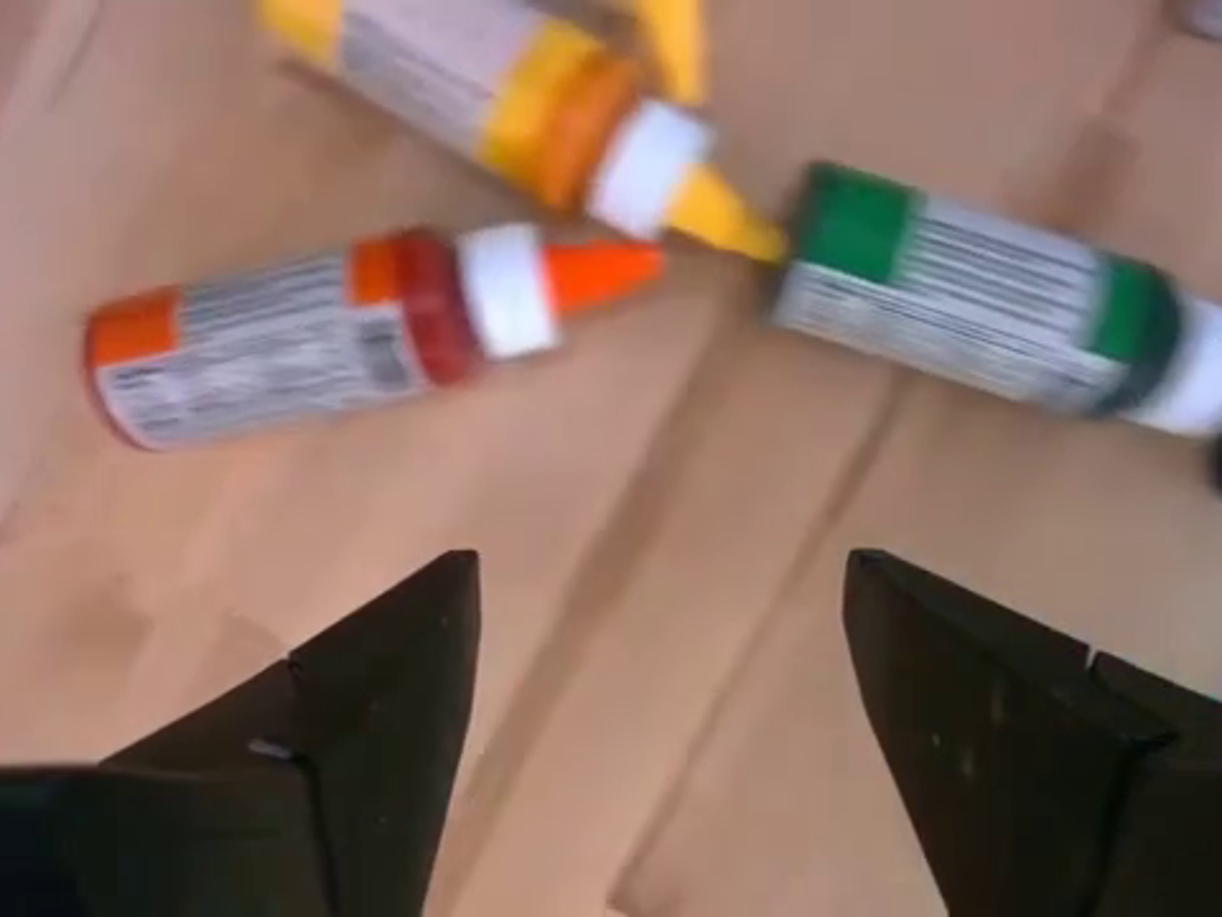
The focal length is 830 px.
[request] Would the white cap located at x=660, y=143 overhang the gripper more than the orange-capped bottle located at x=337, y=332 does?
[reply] No
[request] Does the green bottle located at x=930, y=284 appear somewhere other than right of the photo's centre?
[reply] No
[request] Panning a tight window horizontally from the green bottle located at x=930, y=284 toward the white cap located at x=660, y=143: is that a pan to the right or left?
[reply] Left
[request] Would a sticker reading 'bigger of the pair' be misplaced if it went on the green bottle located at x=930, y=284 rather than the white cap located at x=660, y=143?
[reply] No
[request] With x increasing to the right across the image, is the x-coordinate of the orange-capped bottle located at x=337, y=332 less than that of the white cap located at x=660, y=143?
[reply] Yes
